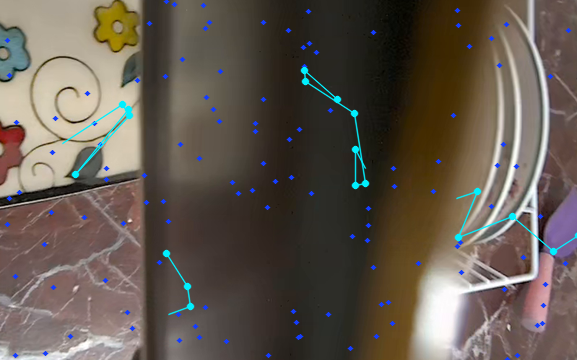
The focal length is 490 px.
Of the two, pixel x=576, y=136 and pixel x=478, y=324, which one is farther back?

pixel x=576, y=136

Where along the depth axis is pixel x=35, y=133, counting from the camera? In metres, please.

0.296

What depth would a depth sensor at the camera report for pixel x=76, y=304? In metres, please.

0.345

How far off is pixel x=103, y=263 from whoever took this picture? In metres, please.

0.356

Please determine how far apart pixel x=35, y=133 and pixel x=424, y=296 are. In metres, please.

0.270

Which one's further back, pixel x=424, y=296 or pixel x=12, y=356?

pixel x=12, y=356

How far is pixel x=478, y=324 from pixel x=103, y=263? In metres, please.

0.482

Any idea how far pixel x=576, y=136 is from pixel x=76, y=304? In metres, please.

0.762

